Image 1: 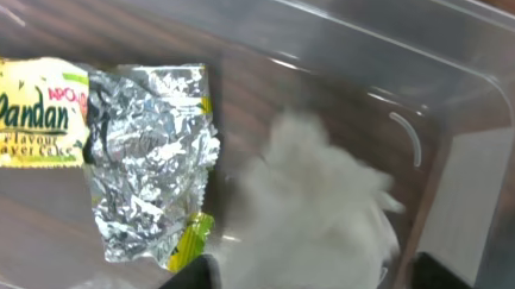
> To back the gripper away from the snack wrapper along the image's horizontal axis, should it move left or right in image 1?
right
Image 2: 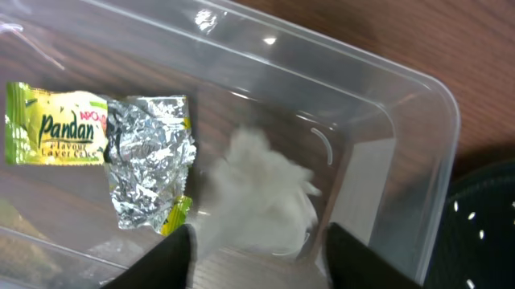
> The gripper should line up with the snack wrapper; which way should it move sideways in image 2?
left
